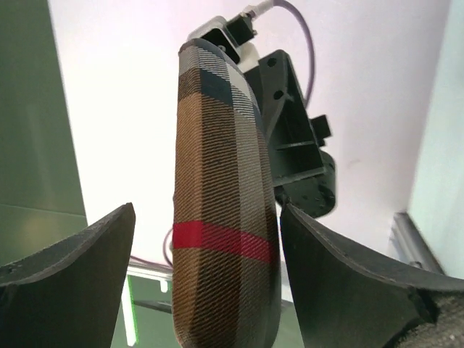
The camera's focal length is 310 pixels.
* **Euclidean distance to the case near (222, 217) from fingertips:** 4.6 cm
